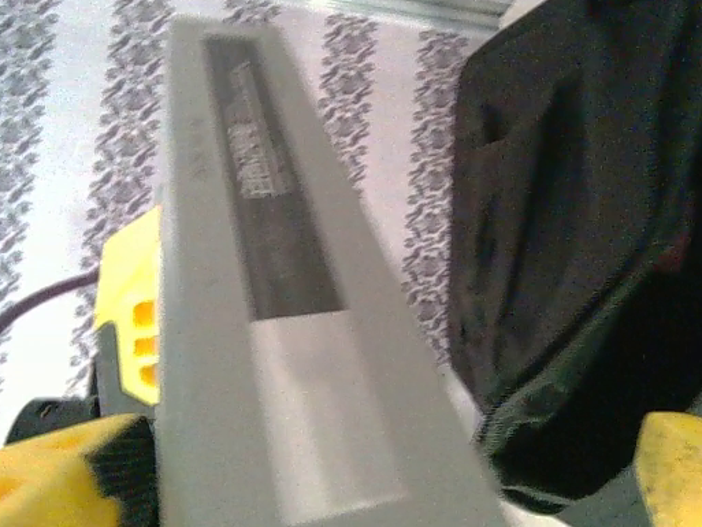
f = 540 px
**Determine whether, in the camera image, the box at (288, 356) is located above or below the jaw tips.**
above

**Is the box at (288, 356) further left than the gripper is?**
yes

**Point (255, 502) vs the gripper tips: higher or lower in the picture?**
lower

